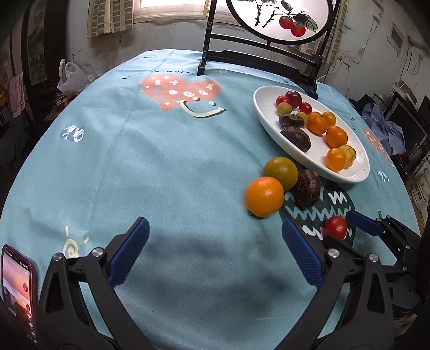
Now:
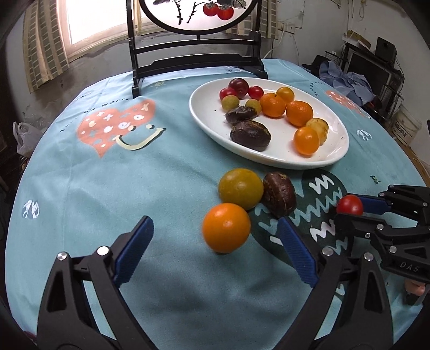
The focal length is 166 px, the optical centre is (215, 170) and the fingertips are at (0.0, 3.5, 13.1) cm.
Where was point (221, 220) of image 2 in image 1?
[264, 188]
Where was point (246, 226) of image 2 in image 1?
[280, 200]
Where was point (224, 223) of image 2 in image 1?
[265, 191]
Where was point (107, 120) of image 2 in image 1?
[173, 85]
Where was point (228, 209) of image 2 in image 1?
[271, 181]
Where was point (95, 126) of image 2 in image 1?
[160, 86]
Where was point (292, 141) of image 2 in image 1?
[324, 157]
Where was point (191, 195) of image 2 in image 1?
[240, 166]
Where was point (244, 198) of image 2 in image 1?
[283, 180]
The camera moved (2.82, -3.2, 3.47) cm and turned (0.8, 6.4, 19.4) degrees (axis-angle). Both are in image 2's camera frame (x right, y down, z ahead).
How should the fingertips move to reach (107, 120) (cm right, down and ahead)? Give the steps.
In image 1: (173, 85)
Lens distortion: too large to triangulate
Depth ≈ 23.8 cm
Right of the camera ≈ -18.9 cm
Down from the camera ≈ -8.8 cm
Offset = (right, down, depth) − fingertips = (-18.9, -8.8, 23.8) − (0.0, 3.5, 13.1) = (-18.9, -12.3, 10.7) cm
If I closed now, would that point be between the fingertips? no
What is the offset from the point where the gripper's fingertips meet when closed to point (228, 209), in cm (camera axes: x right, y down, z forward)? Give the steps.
In image 1: (271, 181)
Lens distortion: small
Corrected for the turn = (271, 181) rotated by (-0.8, -6.4, -19.4) degrees = (252, 167)
Disparity in y = 167 − 209 = -42 px
Pixels from centre = 167 − 170 = -3 px
Depth = (focal length × move down − pixels from centre × move ahead) / disparity = (166 × (-3.2) − (-3) × 3.47) / (-42) = (-531.2 − (-10.41)) / (-42) = -520.79 / (-42) = 12.4 cm
Right of the camera = (x − centre x) × depth / focal length = (228 − 215) × 12.4 / 166 = 1.0 cm
Down from the camera = (y − centre y) × depth / focal length = (209 − 170) × 12.4 / 166 = 2.9 cm
Offset = (right, down, depth) − fingertips = (1.0, 2.9, 12.4) − (0.0, 3.5, 13.1) = (1.0, -0.6, -0.7) cm
If I closed now, would that point be between the fingertips? yes
